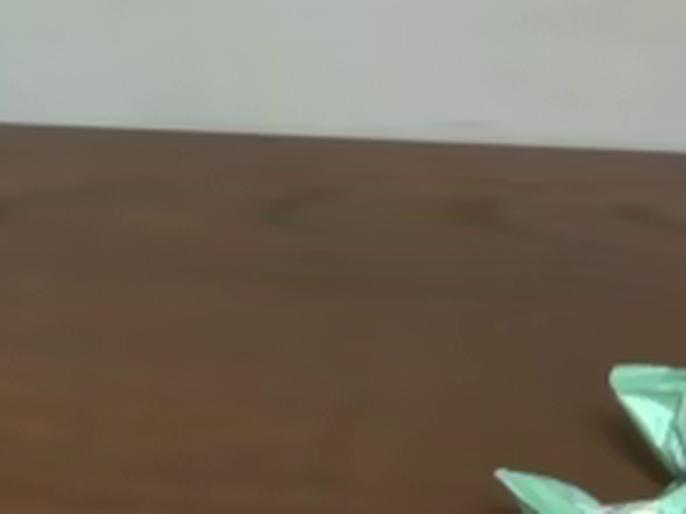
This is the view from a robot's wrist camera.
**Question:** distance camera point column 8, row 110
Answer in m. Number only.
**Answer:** 0.601

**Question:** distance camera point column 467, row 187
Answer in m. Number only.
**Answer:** 0.589

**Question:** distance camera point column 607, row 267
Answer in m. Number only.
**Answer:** 0.530

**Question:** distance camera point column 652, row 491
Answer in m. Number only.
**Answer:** 0.398

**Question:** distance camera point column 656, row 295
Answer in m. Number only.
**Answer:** 0.513

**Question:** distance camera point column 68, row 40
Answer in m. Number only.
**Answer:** 0.583

